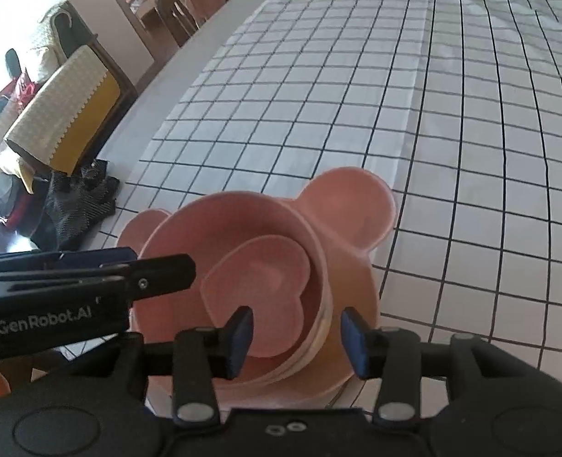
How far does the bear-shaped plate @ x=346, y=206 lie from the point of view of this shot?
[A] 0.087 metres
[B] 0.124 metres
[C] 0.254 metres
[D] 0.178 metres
[C] 0.254 metres
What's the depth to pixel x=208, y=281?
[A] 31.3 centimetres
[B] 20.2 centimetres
[B] 20.2 centimetres
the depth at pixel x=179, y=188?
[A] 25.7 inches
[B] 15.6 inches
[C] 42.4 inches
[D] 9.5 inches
[B] 15.6 inches
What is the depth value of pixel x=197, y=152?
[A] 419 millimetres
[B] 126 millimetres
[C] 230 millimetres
[A] 419 millimetres
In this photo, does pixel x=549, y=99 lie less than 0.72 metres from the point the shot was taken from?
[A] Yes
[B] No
[A] Yes
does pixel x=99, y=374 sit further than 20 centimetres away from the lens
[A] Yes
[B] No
[B] No
